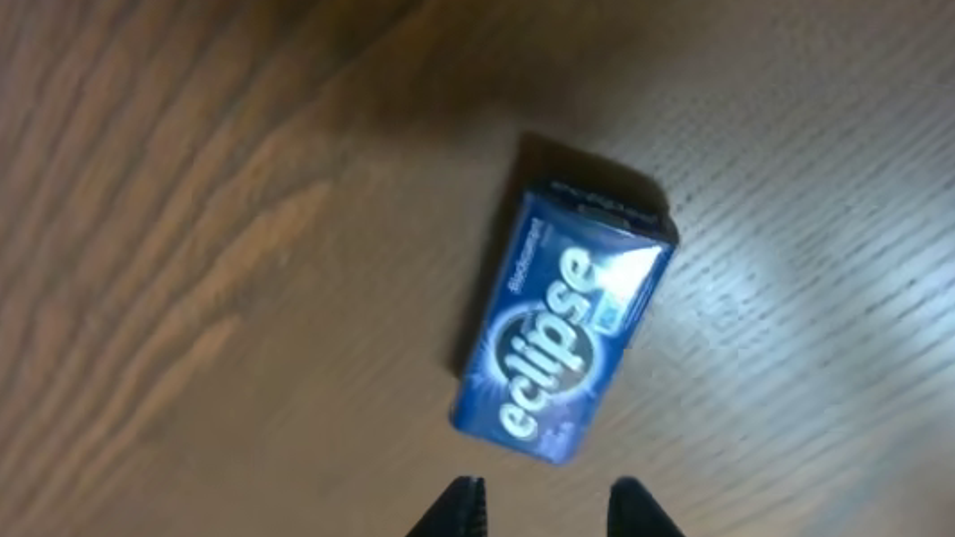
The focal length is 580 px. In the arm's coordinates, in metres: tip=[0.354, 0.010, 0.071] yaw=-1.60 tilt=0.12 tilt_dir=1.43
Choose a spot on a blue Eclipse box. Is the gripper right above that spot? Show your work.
Blue Eclipse box: at (592, 244)
Where the gripper would land: (567, 331)
Error right in the picture ≈ 0.005 m
Error up in the picture ≈ 0.024 m
Picture right, in the arm's axes = (cos(yaw), sin(yaw)) = (cos(-1.60), sin(-1.60)) = (-0.029, -1.000)
Picture up, in the arm's axes = (-sin(yaw), cos(yaw)) = (1.000, -0.029)
Move = error right * picture right + error up * picture up = 0.005 * (-0.029, -1.000) + 0.024 * (1.000, -0.029) = (0.024, -0.006) m
Goal = tip + move = (0.354, 0.010) + (0.024, -0.006) = (0.378, 0.004) m
Length of the move = sqrt(0.024^2 + (-0.006)^2) = 0.025 m
Lined up (within 0.02 m)? 0.025 >= 0.02, so no
